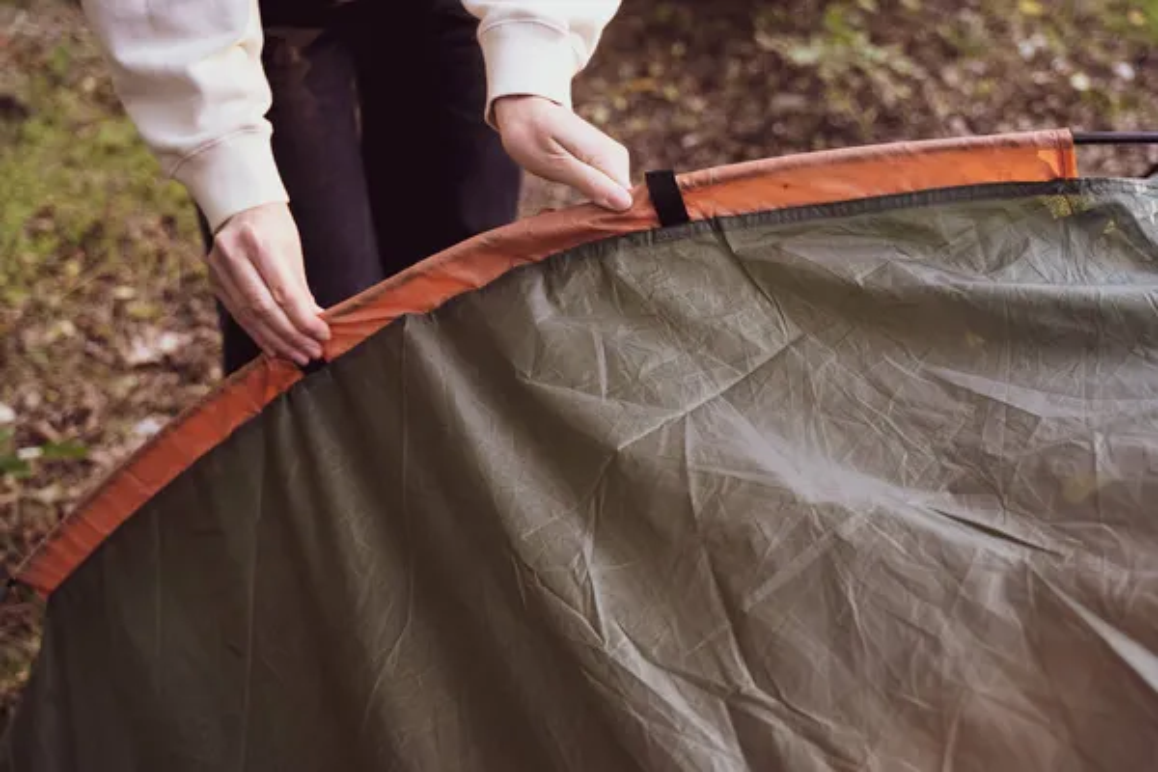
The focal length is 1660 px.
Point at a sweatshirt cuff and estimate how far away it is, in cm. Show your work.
Pixel: (232, 176)
Edge pixels: (188, 188), (276, 165)
Apparent size = √((276 − 188)² + (188 − 165)²) = 91 px
Real size ≈ 8.5 cm
Distance = focal length × real size / apparent size = 1660 × 8.5 / 91 = 155.1 cm
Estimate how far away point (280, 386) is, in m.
1.618
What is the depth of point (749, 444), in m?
1.438
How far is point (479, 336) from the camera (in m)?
1.562
